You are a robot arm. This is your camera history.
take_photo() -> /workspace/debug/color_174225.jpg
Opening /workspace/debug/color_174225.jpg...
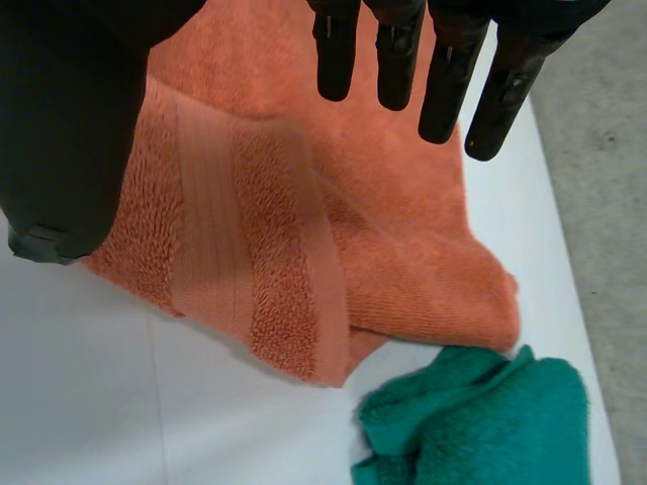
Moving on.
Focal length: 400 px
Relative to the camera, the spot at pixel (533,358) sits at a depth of 31 cm.
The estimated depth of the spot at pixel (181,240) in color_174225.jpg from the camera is 17 cm.
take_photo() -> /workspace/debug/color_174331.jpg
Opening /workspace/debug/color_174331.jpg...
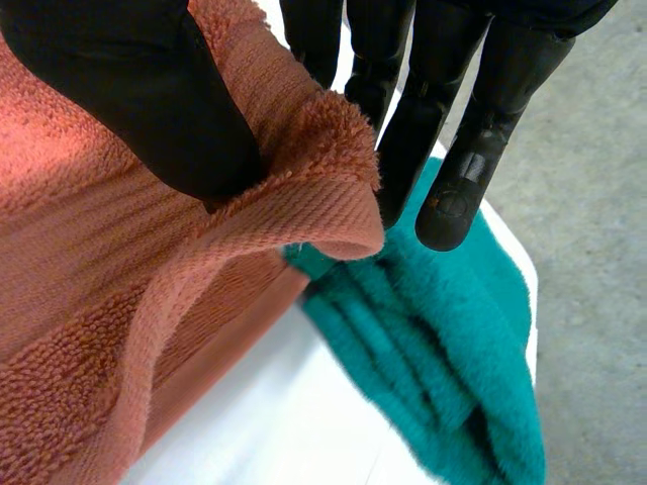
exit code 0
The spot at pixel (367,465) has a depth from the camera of 20 cm.
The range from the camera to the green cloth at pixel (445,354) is 21 cm.
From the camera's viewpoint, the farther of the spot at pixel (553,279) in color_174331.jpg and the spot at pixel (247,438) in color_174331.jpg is the spot at pixel (553,279) in color_174331.jpg.
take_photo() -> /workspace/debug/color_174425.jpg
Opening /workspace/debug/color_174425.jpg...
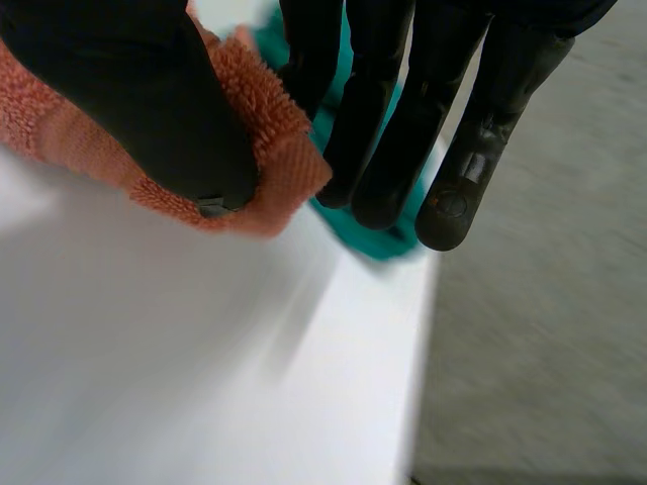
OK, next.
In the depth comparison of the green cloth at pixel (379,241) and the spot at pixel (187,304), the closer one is the spot at pixel (187,304).
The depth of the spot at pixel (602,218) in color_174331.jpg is 53 cm.
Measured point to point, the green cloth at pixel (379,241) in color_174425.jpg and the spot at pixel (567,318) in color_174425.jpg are 67 cm apart.
